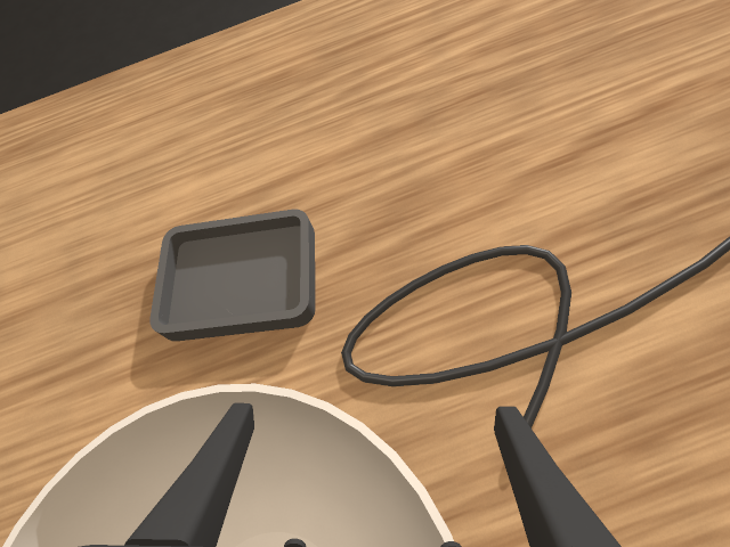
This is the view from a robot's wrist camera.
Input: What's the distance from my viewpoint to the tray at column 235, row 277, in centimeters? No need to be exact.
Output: 29
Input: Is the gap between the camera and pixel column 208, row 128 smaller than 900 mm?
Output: yes
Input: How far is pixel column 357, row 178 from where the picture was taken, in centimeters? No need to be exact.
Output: 31
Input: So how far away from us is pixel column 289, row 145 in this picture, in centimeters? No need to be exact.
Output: 34
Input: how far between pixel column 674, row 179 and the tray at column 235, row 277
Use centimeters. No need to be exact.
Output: 26
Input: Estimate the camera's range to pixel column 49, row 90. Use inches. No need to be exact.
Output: 62
